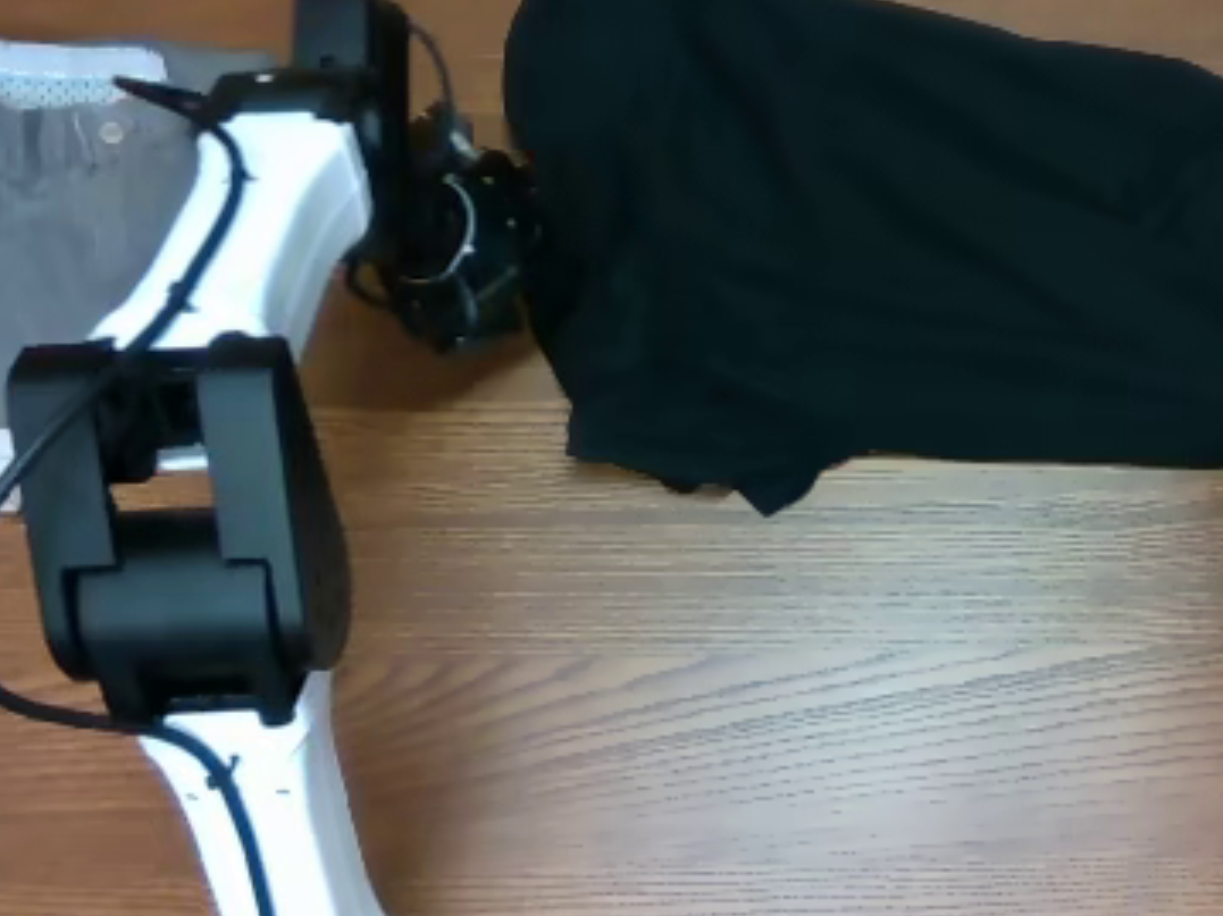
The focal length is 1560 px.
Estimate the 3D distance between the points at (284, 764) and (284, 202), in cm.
21.9
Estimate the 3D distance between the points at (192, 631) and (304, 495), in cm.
6.0
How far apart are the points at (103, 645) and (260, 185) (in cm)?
19.5
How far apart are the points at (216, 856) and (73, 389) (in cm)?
19.6
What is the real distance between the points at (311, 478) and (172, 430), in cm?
5.4
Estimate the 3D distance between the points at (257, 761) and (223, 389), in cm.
14.6
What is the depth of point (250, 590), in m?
0.536
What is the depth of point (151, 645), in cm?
54.0
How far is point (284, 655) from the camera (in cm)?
54.4
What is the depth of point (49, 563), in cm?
53.1
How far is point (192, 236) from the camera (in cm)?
59.7
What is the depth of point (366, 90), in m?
0.705
